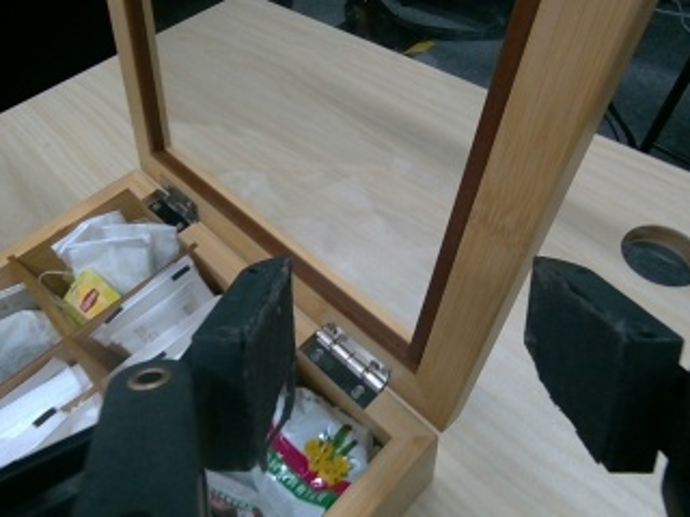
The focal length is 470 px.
The yellow tag at (91,294) appears at a camera distance of 10 inches.
The range from the camera to the point at (578,418) is 3 inches.
The point at (369,397) appears at a camera distance of 7 inches.
The image puts the point at (688,291) at a depth of 11 inches.
The Euclidean distance from the point at (104,332) to the point at (117,102) measures 13 inches.
Between the point at (117,102) and the point at (104,332), the greater distance from the camera belongs to the point at (117,102).
